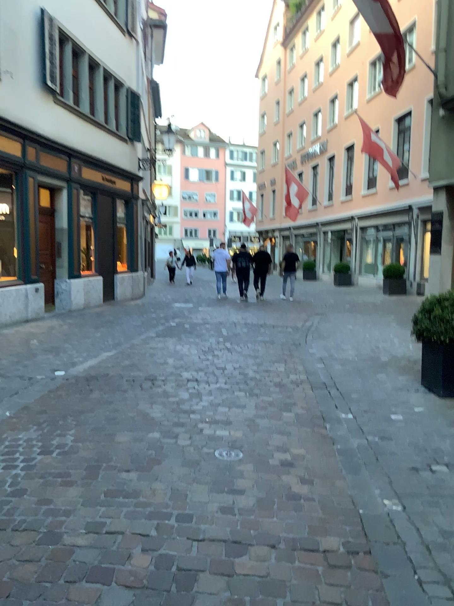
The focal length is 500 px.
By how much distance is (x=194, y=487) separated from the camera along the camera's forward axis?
2.80 m

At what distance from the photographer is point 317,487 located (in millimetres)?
2867

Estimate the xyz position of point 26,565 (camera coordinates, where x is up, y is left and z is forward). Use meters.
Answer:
(-1.11, 0.82, 2.07)

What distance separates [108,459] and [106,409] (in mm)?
1103

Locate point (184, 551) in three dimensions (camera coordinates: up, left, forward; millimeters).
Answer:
(-1102, 180, 2178)

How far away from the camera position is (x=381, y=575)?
2.11m

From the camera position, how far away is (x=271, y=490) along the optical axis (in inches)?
111

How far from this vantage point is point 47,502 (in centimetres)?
261

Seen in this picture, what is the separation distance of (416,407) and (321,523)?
2340 millimetres

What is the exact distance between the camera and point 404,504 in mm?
2758

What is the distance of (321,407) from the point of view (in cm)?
445

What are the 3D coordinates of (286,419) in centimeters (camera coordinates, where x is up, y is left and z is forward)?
(-99, -49, 409)

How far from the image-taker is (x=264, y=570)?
2.06 m

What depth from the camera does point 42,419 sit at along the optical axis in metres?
4.02

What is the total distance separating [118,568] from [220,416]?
2064 millimetres
